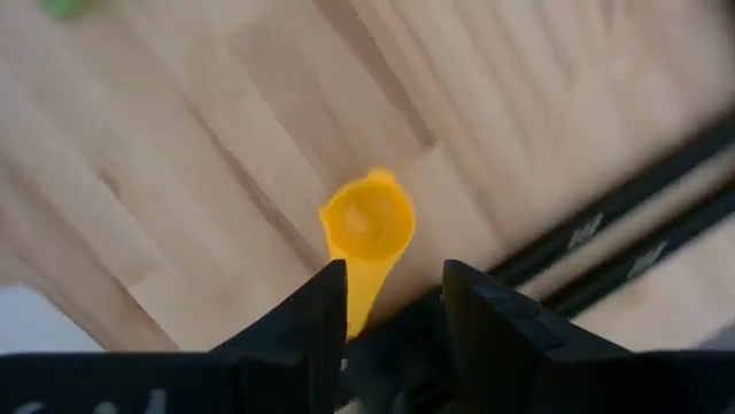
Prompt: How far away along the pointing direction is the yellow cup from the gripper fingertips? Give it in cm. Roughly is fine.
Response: 16 cm

